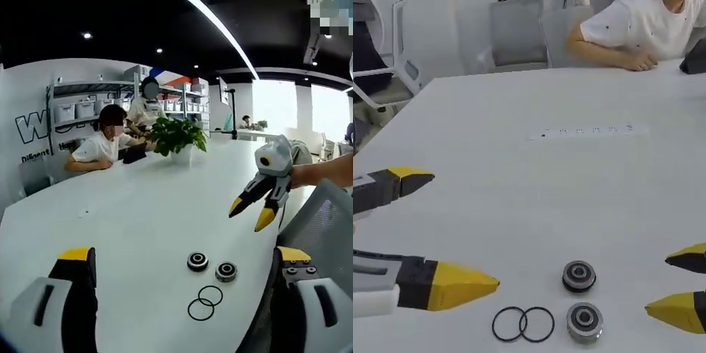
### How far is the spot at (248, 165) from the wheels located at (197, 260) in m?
approx 0.75 m

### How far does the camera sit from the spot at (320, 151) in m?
About 3.45 m from the camera.

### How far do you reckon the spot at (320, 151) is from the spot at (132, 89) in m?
About 5.78 m apart.

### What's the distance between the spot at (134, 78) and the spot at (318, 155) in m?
About 5.87 m, straight-line.

